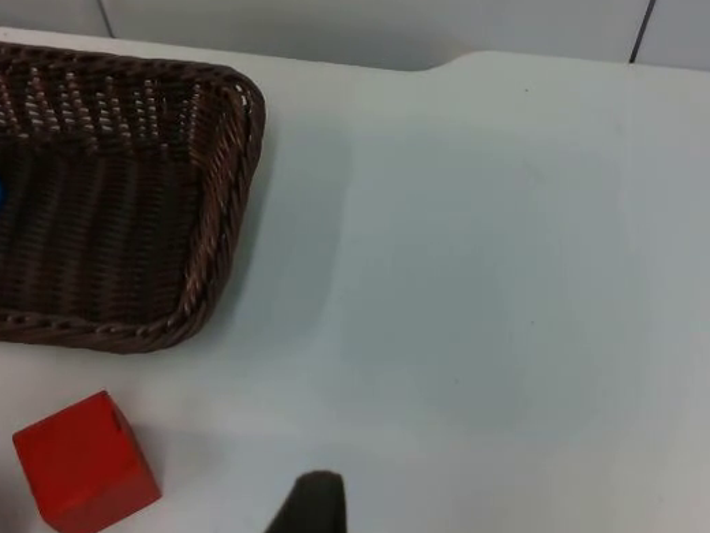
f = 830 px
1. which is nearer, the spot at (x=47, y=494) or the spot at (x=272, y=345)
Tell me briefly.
The spot at (x=47, y=494) is in front.
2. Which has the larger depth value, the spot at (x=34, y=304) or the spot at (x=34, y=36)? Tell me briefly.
The spot at (x=34, y=36), by depth.
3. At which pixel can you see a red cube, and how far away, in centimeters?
(x=88, y=463), 40.6 centimeters
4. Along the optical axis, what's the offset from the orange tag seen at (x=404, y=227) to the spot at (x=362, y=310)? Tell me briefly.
There isn't an orange tag in this view.
